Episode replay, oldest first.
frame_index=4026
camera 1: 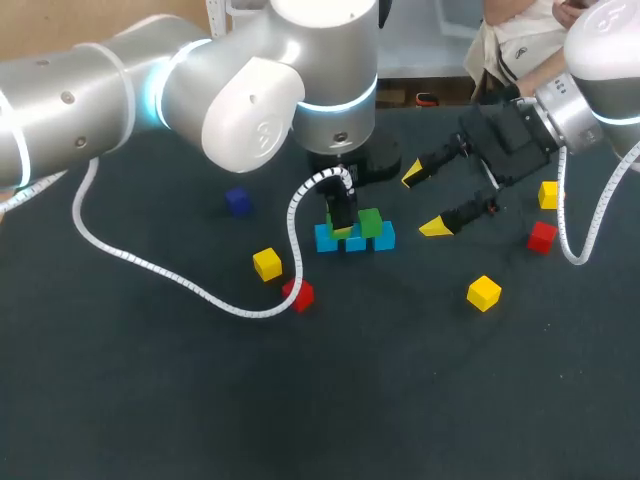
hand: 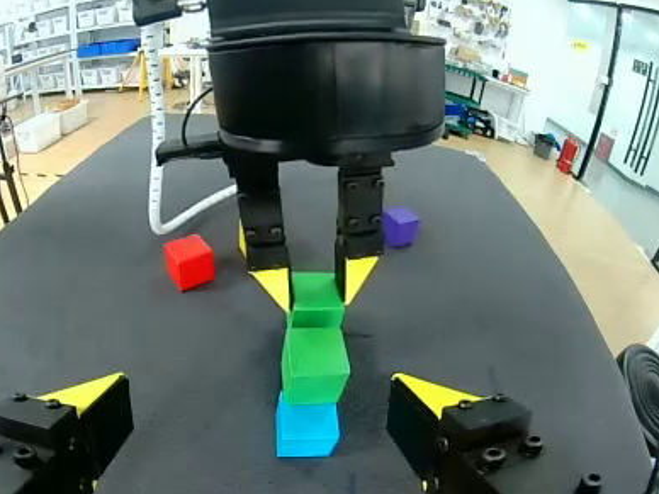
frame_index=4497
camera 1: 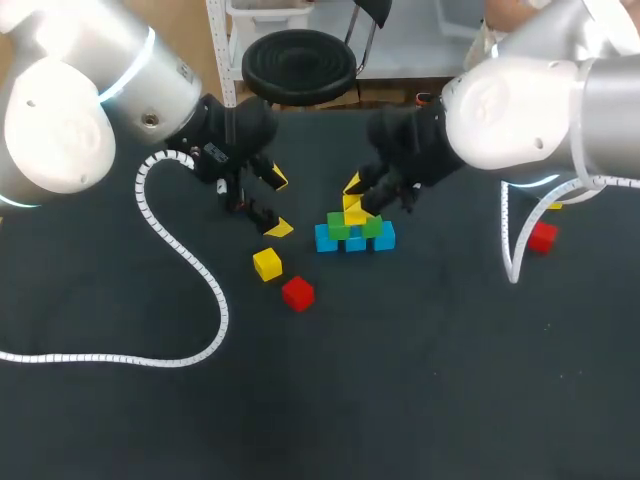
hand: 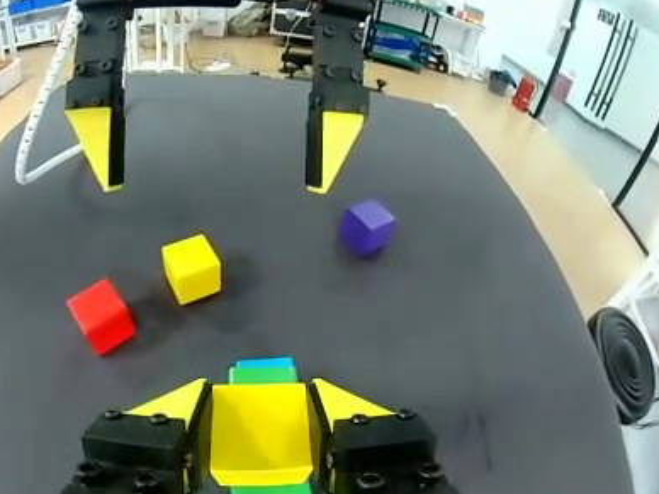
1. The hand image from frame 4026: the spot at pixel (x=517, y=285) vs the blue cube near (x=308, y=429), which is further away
Farther: the spot at pixel (x=517, y=285)
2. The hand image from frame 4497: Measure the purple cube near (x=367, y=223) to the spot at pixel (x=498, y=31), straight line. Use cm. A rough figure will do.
Close to 502 centimetres.
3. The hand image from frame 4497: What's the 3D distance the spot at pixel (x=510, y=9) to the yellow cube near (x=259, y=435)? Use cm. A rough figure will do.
Close to 529 centimetres.
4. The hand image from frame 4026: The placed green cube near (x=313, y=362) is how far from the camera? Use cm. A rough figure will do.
Roughly 17 centimetres.
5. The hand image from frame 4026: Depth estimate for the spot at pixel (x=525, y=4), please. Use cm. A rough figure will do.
It's about 330 centimetres away.
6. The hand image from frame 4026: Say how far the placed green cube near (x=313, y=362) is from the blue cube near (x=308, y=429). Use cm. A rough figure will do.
roughly 4 centimetres
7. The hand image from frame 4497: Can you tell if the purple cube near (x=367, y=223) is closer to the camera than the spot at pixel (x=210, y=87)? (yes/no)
Yes
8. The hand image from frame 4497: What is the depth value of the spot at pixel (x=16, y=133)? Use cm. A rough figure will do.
31 centimetres, roughly.
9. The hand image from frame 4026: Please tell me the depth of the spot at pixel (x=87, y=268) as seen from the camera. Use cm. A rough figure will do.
The depth is 26 centimetres.
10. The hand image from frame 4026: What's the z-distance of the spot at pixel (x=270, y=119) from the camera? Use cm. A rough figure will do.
About 8 centimetres from the camera.
